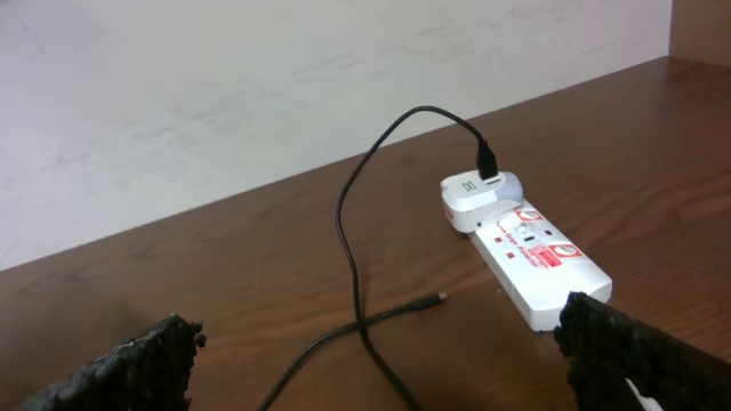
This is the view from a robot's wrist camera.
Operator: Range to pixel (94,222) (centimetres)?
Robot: 61.8 centimetres
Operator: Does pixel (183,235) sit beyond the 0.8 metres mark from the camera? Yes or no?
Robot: no
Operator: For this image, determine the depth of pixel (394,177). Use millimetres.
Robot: 514 millimetres
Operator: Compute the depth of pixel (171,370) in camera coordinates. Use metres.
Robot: 0.086 metres
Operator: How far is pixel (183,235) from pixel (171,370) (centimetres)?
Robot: 51.9 centimetres
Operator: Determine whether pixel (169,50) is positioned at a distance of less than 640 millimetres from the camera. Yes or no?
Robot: yes
